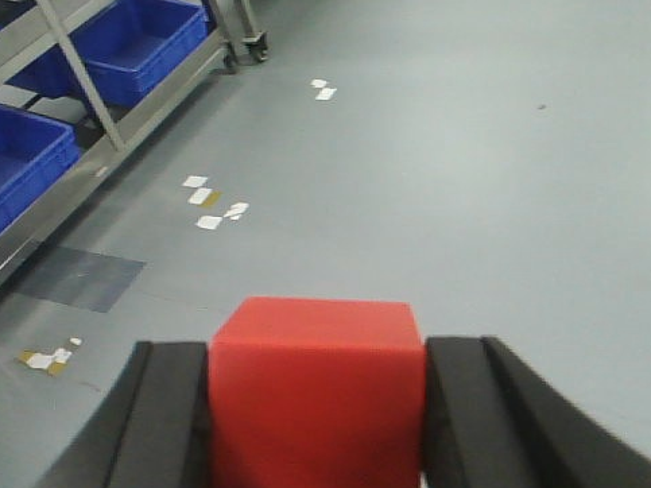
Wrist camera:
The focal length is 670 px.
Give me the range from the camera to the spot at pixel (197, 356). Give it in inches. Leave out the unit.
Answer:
4.2
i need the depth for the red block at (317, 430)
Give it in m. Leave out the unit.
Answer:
0.106
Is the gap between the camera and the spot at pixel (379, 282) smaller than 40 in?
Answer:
no
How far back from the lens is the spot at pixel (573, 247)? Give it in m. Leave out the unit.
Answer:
1.456
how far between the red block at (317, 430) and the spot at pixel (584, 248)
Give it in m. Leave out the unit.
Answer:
1.453
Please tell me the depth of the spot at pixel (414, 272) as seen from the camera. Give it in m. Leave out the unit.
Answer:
1.503
